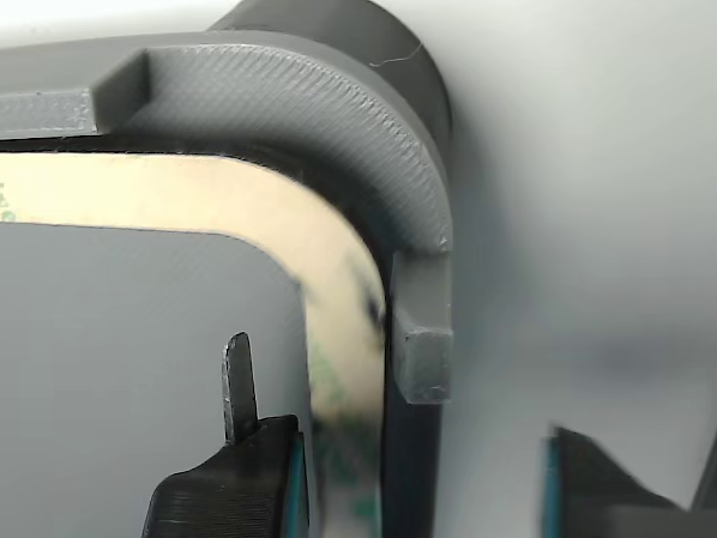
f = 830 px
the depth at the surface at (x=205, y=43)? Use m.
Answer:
0.110 m
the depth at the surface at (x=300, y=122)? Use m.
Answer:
0.114 m
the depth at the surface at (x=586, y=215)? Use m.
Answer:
0.175 m
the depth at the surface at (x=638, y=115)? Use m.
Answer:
0.162 m
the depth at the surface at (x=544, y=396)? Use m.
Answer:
0.200 m
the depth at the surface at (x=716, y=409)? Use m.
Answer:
0.198 m
